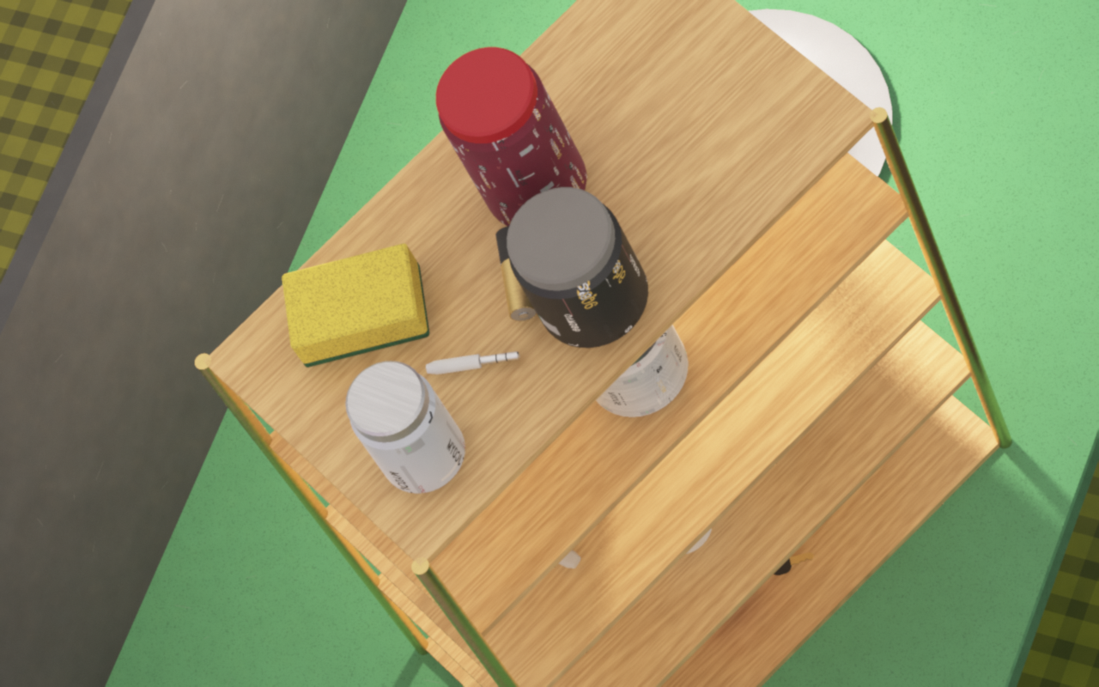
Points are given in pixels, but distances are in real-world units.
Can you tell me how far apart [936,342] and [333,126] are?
68.1cm

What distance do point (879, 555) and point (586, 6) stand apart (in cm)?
63.9

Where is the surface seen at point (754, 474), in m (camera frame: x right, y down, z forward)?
(0.162, 0.104, 3.294)

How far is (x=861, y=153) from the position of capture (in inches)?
146.78

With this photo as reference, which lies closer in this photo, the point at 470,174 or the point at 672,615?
the point at 470,174

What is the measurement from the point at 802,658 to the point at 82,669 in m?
0.636

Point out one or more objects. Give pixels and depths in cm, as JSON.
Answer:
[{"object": "jar", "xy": [506, 130], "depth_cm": 296.6}]

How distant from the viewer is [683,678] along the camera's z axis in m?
3.558

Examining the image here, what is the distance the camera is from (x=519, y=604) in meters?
3.298

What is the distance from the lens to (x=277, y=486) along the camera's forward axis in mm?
3747

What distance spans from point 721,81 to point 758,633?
2.072ft

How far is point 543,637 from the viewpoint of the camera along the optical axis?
3.280m

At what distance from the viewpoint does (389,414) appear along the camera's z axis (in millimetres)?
2941

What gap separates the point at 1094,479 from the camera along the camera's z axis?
4421 millimetres

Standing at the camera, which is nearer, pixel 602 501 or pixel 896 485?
pixel 602 501

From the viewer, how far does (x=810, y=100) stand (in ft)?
10.123

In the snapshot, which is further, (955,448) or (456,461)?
(955,448)

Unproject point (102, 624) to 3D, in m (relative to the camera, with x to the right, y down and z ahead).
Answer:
(-0.395, 0.248, 3.672)
